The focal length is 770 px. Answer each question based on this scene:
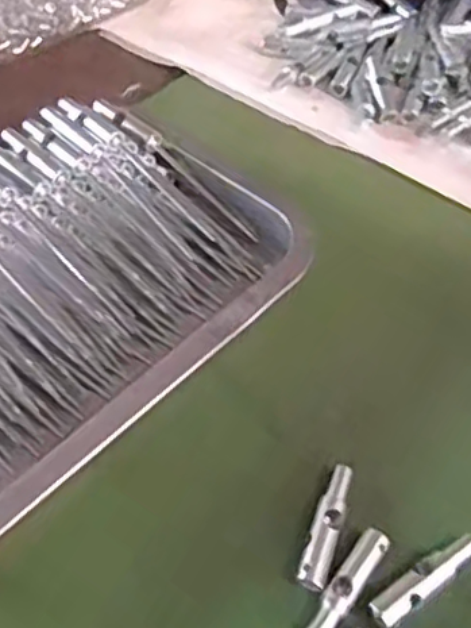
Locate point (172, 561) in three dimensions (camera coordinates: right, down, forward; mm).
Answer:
(-27, 102, 333)

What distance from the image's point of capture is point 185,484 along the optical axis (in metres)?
0.357

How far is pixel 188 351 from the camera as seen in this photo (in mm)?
341

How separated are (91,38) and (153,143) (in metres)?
0.187

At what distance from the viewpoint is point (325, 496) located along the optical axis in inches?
13.05

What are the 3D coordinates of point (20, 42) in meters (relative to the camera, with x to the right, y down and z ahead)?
(-0.158, -0.200, 0.544)

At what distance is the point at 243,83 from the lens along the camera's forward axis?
1.643 feet

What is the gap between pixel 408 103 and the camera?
47.8 cm

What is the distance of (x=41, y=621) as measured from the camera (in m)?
0.317

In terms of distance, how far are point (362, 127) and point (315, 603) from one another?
277mm

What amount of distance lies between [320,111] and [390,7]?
4.95 inches

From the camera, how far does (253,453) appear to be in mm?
366

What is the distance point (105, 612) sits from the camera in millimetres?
319

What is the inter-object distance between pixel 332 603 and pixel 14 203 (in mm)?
231

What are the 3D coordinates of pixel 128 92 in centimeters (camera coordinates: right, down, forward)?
(-7.4, -15.4, 51.9)

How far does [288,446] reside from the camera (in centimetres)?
36.5
